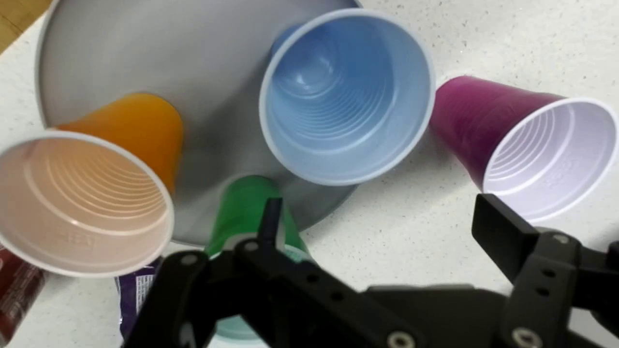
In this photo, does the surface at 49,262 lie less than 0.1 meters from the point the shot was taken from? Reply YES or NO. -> NO
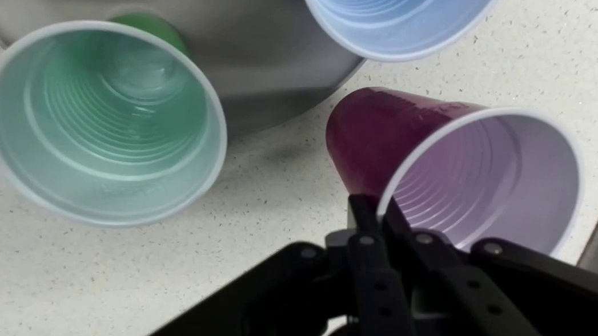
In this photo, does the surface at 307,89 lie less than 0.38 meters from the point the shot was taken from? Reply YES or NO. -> YES
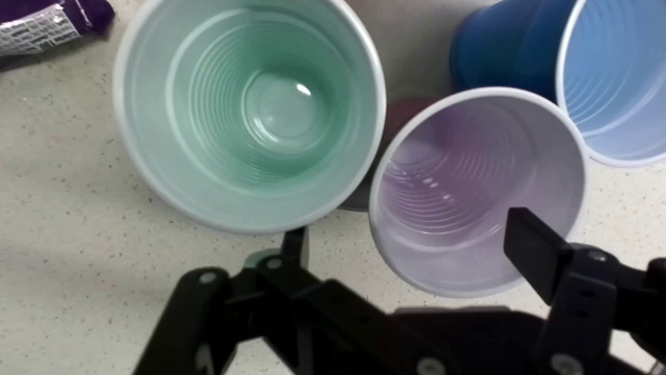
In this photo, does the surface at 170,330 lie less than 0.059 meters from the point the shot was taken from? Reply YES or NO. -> NO
